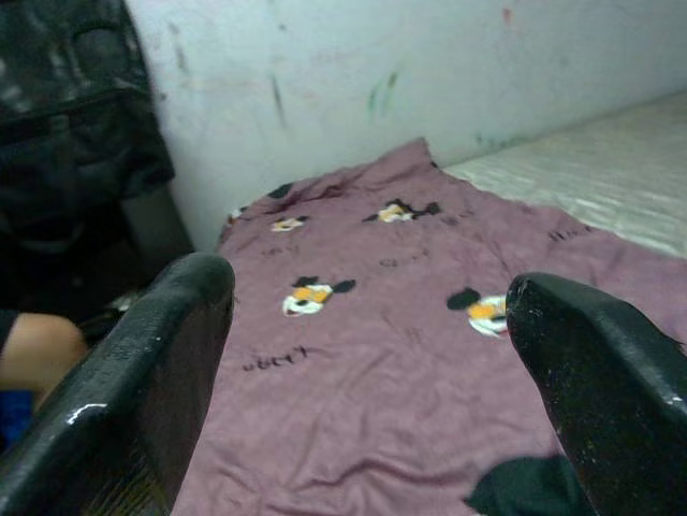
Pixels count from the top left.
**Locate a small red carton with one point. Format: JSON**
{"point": null}

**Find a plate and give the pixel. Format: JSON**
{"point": null}

**how far away is the point at (470, 225) from the camera in this shot
Report lengths in inches. Format: JSON**
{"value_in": 34.6}

